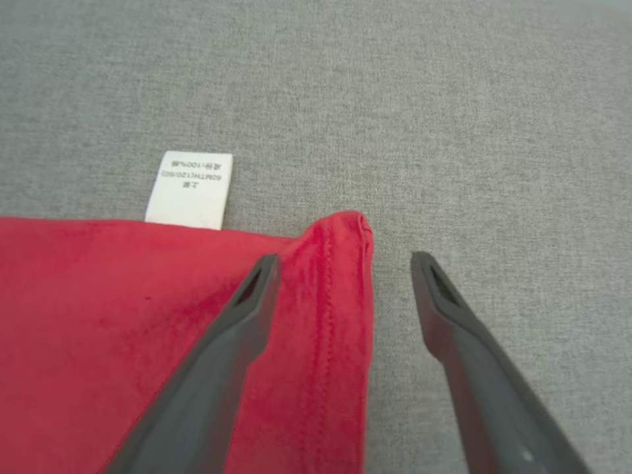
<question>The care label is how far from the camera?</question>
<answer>123 millimetres.</answer>
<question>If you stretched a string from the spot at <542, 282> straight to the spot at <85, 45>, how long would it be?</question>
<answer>220 millimetres.</answer>
